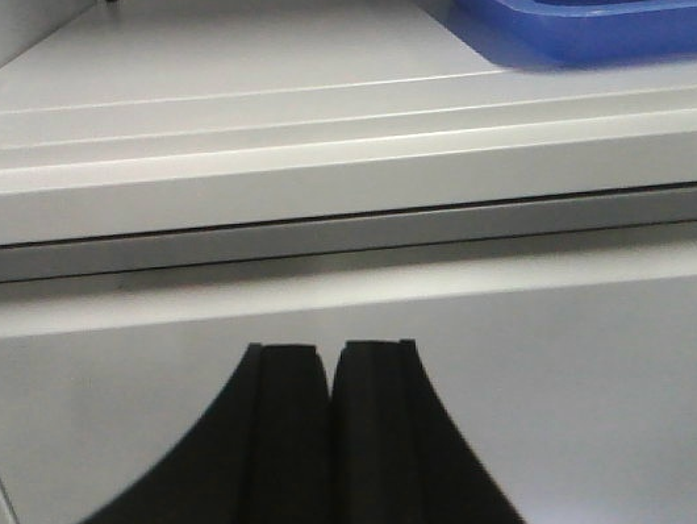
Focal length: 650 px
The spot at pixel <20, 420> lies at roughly 328 millimeters from the camera.
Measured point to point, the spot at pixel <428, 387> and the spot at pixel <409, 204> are 186 millimeters apart.
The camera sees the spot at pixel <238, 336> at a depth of 309 millimeters.
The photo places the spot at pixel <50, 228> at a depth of 275 millimeters.
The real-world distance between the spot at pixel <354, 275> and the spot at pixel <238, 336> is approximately 62 millimeters.
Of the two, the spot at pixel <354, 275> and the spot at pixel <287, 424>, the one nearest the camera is the spot at pixel <287, 424>.
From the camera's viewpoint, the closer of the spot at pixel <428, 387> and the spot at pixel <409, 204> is the spot at pixel <428, 387>.
